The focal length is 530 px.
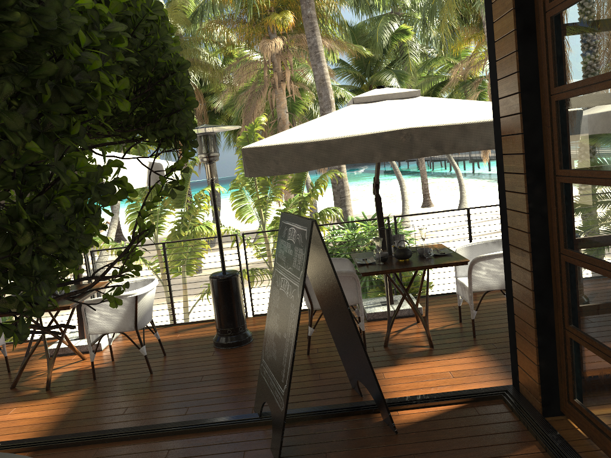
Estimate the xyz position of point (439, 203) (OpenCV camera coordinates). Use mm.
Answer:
(9822, -1162, 38790)

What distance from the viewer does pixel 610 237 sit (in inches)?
100

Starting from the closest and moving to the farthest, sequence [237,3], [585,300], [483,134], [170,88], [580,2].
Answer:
[170,88]
[580,2]
[585,300]
[483,134]
[237,3]

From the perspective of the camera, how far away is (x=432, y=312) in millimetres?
5592

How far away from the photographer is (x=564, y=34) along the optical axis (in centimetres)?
276

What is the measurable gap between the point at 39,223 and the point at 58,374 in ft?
16.6

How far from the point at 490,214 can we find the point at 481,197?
12.8m

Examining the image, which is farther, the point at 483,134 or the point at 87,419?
the point at 87,419

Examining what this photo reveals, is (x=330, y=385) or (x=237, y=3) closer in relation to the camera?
(x=330, y=385)

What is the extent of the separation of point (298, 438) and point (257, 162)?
184 cm

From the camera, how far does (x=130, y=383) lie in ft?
15.0

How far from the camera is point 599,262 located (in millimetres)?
2646

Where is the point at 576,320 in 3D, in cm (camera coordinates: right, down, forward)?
(152, 57, 298)

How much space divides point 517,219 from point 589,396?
3.52 feet

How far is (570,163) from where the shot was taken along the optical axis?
2845 millimetres

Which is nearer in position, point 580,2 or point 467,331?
point 580,2

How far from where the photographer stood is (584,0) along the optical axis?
2.53 metres

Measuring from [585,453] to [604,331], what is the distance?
0.71m

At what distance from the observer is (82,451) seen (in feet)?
11.5

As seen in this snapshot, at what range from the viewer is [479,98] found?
3043cm

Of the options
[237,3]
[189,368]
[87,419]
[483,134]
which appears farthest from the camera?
[237,3]

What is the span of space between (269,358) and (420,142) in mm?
1806

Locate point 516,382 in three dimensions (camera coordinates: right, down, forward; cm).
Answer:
(144, 112, 361)
